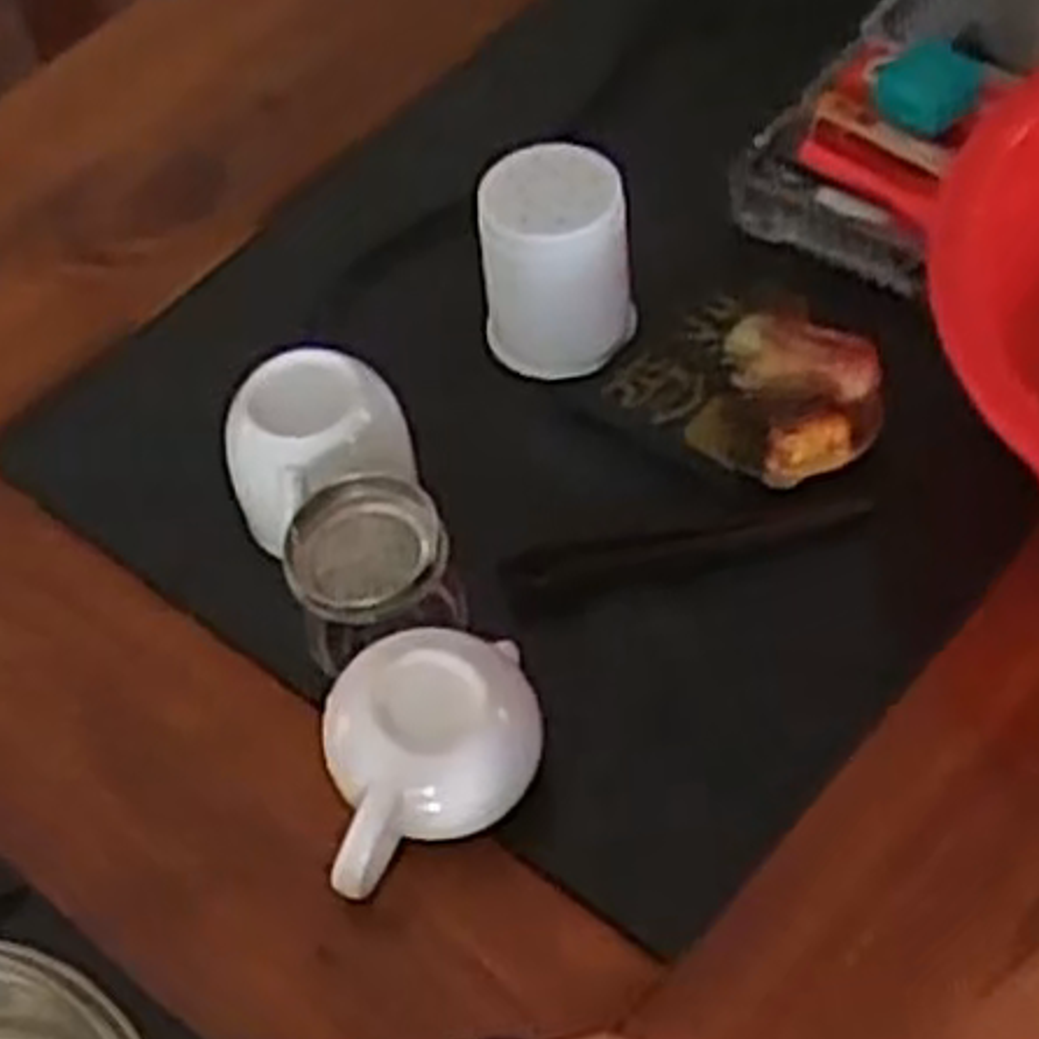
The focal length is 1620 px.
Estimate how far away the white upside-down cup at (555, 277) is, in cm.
71.4
